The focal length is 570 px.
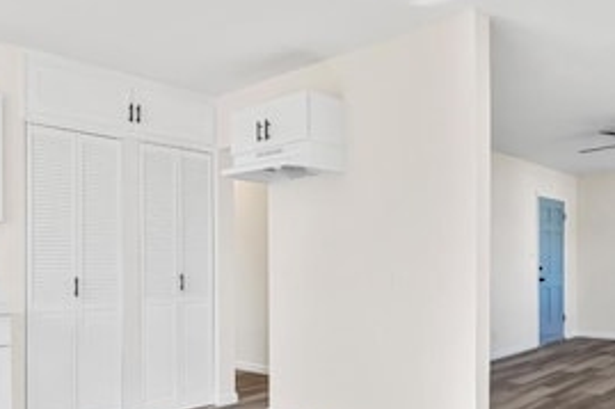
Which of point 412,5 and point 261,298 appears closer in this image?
point 412,5

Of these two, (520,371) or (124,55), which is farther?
(520,371)

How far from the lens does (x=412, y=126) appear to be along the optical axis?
144 inches

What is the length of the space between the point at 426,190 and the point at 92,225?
251cm

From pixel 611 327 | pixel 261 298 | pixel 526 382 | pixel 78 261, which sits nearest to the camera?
pixel 78 261

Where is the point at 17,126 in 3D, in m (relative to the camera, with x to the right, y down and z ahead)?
(-1.93, -0.49, 4.21)

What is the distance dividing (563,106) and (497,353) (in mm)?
3328

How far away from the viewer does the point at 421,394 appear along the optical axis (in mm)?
3408

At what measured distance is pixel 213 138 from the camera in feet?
17.2

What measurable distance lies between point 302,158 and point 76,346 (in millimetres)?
2151

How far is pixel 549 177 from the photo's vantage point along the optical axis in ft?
27.4

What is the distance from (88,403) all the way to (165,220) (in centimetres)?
151

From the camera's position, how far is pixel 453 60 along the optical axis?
137 inches

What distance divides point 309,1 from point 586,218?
23.6ft

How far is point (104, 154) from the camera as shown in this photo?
4553 millimetres

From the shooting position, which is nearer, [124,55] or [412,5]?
[412,5]

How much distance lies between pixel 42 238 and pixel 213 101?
73.2 inches

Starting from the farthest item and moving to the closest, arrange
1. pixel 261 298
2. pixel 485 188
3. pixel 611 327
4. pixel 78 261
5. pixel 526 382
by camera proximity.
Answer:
pixel 611 327 > pixel 261 298 > pixel 526 382 > pixel 78 261 > pixel 485 188

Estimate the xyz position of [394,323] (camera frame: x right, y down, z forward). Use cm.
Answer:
(59, 79, 363)

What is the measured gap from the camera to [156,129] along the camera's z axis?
4862 millimetres

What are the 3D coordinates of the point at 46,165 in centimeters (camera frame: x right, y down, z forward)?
(-179, -24, 429)

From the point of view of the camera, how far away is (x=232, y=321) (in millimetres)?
5120

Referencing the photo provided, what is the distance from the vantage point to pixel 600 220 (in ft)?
28.3
